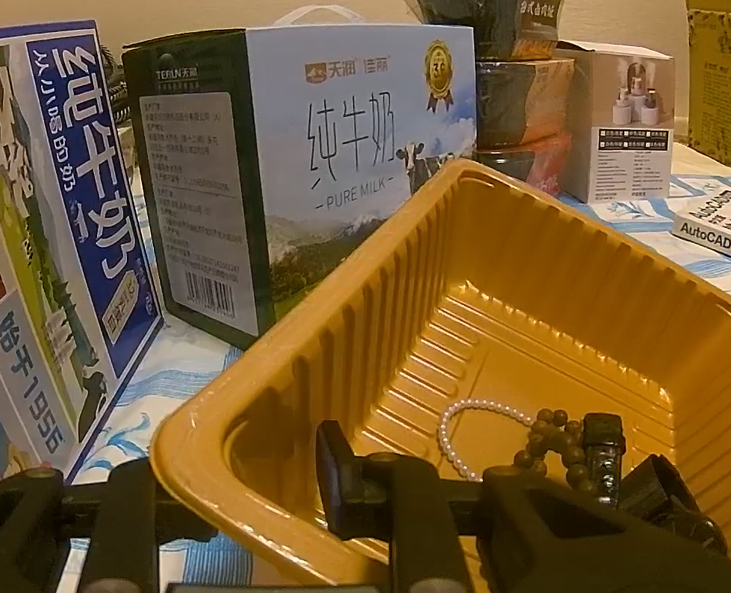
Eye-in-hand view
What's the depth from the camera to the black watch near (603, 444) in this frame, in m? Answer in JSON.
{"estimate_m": 0.211}
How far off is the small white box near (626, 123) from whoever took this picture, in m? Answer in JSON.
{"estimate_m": 0.589}
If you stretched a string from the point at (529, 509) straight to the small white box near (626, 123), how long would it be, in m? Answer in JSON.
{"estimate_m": 0.634}
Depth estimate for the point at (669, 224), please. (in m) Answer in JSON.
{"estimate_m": 0.557}
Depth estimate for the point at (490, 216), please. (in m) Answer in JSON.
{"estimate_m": 0.317}
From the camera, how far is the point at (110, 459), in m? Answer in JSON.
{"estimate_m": 0.264}
